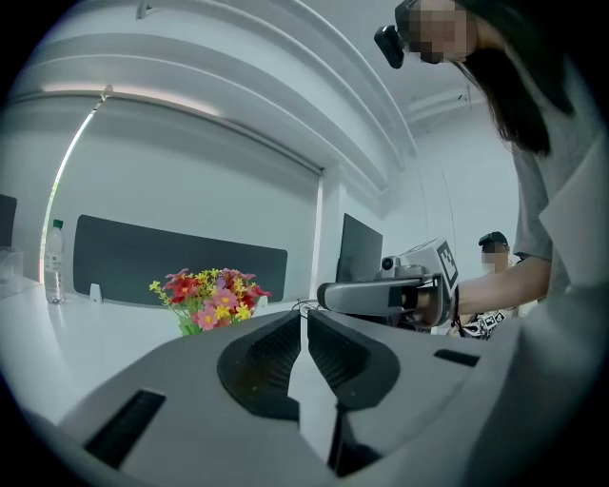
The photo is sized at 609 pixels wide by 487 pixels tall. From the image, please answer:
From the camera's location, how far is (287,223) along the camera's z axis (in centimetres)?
97.0

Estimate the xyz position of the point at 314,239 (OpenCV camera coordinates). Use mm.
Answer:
(70, -23, 1115)

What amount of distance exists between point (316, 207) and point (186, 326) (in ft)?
3.638

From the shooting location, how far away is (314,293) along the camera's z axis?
40.01 inches

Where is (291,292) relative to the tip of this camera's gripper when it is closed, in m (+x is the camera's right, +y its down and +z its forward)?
(-0.105, 0.300, 0.861)

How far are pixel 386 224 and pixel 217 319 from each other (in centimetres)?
184.5

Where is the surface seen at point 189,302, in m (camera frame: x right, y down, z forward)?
(-0.162, 0.086, 0.161)

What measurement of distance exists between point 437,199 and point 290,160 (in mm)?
1610

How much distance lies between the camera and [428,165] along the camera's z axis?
1.318 meters

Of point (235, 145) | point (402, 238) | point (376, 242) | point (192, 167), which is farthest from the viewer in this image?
point (402, 238)

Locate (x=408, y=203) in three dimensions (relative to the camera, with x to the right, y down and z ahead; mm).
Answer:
(1228, -467, 1467)

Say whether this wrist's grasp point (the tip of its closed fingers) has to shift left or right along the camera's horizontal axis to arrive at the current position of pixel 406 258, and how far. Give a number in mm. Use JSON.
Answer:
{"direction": "right", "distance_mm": 133}

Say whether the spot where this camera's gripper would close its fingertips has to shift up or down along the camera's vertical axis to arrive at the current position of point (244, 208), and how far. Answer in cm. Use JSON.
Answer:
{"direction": "up", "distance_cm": 24.6}

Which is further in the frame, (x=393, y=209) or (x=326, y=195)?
(x=393, y=209)

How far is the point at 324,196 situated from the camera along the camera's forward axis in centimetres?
113.3

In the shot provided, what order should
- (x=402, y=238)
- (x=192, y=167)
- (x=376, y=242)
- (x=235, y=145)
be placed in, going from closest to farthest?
(x=192, y=167) < (x=235, y=145) < (x=376, y=242) < (x=402, y=238)

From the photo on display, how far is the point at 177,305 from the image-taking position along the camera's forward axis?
0.150 metres

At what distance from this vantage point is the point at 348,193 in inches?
47.16

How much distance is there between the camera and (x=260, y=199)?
33.25 inches

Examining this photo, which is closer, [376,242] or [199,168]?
[199,168]

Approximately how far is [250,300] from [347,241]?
1.920 feet

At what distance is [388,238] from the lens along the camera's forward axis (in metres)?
1.562

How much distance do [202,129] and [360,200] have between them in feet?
4.490

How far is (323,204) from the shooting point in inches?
44.33

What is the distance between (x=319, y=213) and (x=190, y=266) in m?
0.937

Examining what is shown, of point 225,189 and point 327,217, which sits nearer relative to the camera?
point 225,189

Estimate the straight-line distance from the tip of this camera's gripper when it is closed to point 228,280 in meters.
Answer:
0.132
